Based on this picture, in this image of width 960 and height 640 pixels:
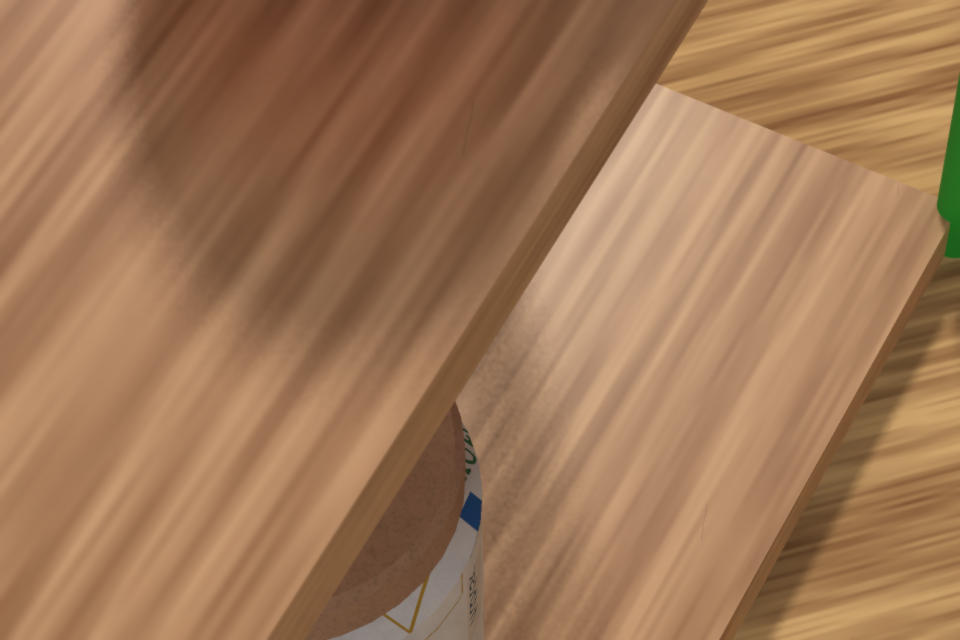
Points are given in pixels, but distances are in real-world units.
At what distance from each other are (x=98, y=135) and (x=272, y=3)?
0.127 ft

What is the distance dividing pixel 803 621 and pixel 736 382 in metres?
0.07

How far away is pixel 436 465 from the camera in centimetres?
70.4

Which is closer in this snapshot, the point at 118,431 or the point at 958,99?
the point at 118,431

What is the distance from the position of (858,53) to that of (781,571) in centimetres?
17.1

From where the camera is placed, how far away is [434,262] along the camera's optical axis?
0.54 meters

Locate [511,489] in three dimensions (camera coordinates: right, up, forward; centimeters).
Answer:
(0.8, -4.3, 87.2)

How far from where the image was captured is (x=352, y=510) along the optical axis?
0.52 meters

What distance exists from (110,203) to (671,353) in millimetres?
363

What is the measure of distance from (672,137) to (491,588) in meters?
0.15

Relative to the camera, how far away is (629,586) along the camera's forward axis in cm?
85.6

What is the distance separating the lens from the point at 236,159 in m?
0.55

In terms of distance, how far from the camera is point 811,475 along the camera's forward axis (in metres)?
0.88

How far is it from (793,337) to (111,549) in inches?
16.10

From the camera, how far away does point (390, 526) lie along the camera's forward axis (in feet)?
2.28

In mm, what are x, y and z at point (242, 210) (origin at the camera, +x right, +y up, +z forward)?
(-38, 17, 548)

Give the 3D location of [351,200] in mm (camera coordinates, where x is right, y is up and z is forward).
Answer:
(-20, 19, 549)

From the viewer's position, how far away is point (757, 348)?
35.26 inches

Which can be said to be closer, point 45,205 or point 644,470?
point 45,205

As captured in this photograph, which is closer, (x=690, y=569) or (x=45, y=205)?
(x=45, y=205)

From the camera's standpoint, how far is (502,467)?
876 mm
